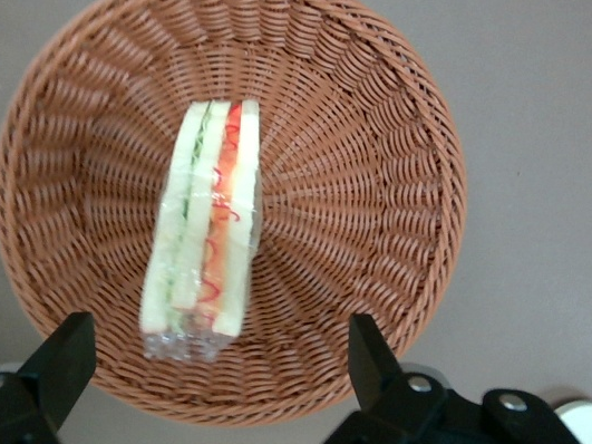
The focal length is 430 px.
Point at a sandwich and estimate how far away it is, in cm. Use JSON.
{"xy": [205, 232], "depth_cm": 22.4}
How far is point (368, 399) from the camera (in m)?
0.120
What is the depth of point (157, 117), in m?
0.299
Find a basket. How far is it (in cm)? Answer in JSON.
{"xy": [343, 131], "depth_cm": 30.2}
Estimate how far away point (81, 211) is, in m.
0.309
